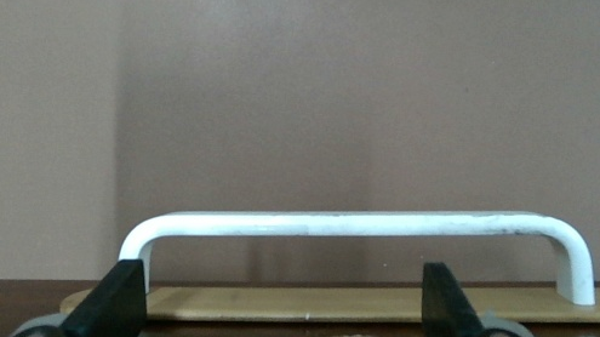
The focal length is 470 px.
Query: How should I move, left or right, to get my gripper in line with the white U-shaped bar handle?
A: right B: left
Result: A
